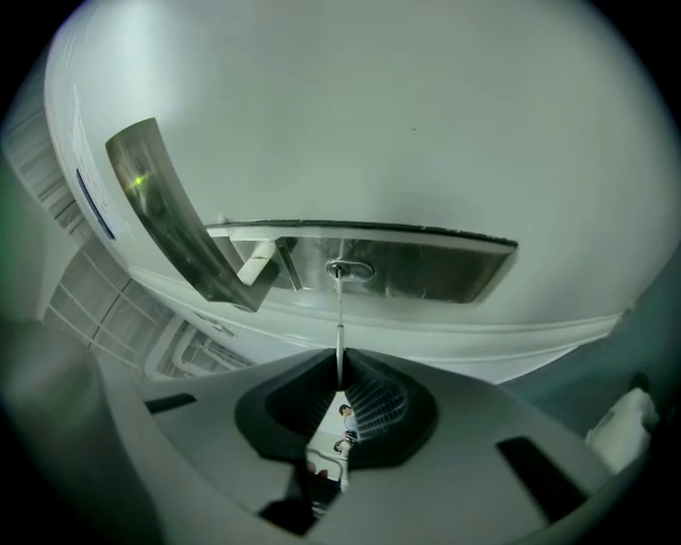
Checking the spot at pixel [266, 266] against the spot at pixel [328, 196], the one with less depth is the spot at pixel [328, 196].
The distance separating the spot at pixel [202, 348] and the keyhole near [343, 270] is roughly 154 centimetres.
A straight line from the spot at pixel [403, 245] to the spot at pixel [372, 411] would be 10 centimetres long.
